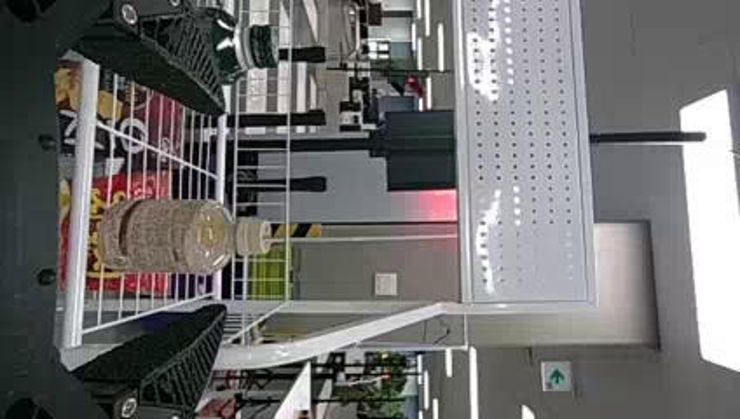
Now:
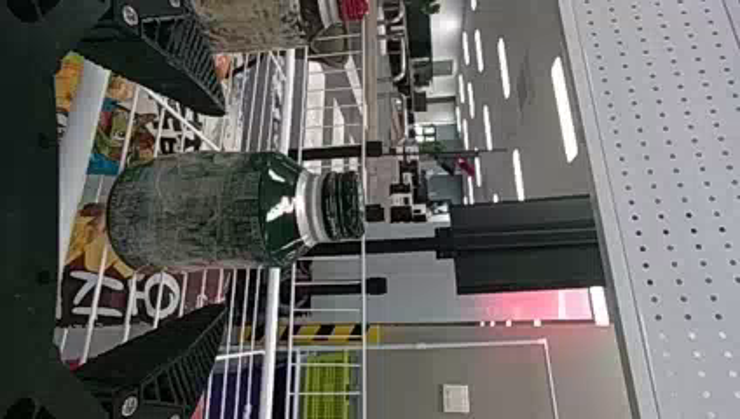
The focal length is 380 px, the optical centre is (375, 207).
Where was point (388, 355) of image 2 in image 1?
[327, 246]
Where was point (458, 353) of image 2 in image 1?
[389, 247]
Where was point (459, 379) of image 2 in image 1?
[389, 268]
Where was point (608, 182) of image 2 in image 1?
[463, 65]
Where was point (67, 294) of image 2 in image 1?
[59, 123]
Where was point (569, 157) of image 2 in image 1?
hidden
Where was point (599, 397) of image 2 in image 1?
hidden
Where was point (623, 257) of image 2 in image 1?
[465, 117]
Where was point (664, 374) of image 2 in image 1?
[476, 188]
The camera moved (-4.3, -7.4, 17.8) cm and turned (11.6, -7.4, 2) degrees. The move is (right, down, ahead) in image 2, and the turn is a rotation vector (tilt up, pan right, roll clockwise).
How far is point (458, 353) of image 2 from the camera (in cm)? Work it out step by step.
Same point in image 1: (389, 247)
Lens distortion: small
Without the rotation = (389, 247) rotated by (-11.6, 7.4, -2) degrees = (443, 327)
Disparity in y = 327 - 353 = -26 px
Pixels from centre = 327 - 207 = 120 px
Depth = (focal length * move down - pixels from centre * move ahead) / disparity = (380 * (-7.4) - 120 * 17.8) / (-26) = (-2812 - 2136) / (-26) = -4948 / (-26) = 190.3 cm
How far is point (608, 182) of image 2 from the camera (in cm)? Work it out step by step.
Same point in image 1: (463, 65)
Lens distortion: small
Without the rotation = (463, 65) rotated by (-11.6, 7.4, -2) degrees = (507, 140)
Disparity in x = 507 - 608 = -101 px
Pixels from centre = 507 - 375 = 132 px
Depth = (focal length * move right - pixels from centre * move ahead) / disparity = (380 * (-4.3) - 132 * 17.8) / (-101) = (-1634 - 2349.6) / (-101) = -3983.6 / (-101) = 39.4 cm
